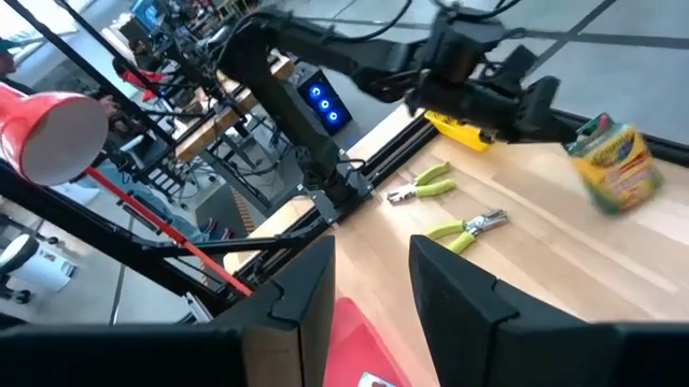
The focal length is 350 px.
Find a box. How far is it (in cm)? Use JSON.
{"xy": [613, 161], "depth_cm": 43.2}
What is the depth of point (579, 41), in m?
2.006
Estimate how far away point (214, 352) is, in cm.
3.4
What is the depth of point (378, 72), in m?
0.452
